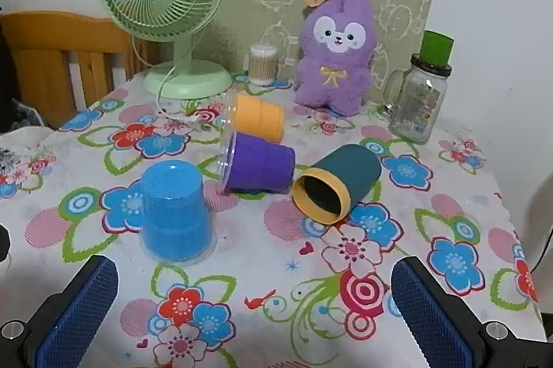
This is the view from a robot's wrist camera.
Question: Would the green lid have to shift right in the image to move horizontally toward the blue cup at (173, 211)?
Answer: no

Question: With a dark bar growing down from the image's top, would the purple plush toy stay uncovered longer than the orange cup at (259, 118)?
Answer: no

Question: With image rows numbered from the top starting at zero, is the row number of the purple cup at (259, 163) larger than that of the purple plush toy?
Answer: yes

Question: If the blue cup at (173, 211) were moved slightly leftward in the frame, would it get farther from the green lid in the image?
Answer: yes

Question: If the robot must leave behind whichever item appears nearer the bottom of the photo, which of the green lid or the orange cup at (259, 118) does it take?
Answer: the green lid

